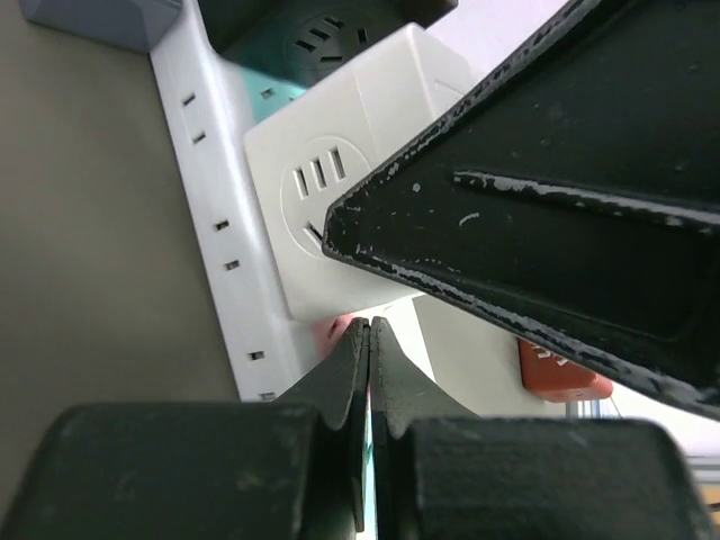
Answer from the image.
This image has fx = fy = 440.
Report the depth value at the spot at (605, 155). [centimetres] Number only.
6.8
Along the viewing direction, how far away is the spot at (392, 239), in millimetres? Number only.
94
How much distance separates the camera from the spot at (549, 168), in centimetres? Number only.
7.3
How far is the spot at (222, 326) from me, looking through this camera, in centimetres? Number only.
14.1
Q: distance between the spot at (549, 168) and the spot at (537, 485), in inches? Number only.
2.2
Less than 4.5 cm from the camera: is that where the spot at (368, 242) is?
No
